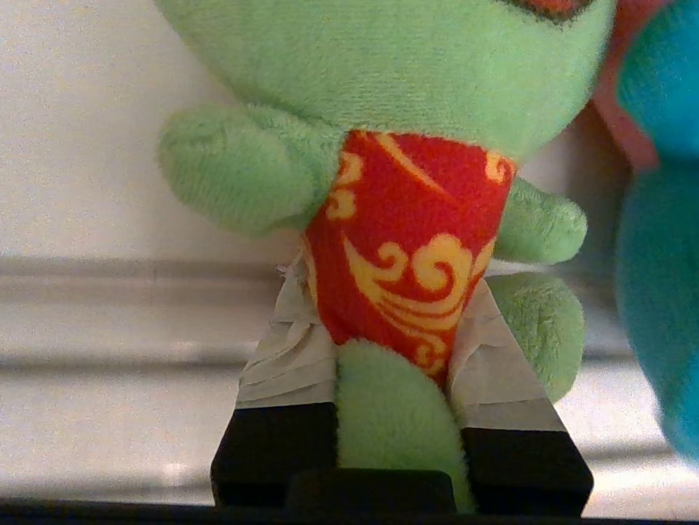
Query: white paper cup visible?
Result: Nope
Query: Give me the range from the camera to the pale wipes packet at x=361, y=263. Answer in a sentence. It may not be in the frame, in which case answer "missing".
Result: missing
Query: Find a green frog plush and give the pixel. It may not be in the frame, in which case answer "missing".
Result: x=392, y=87
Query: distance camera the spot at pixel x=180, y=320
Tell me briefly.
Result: 16.9 cm or so.
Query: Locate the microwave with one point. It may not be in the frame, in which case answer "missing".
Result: missing
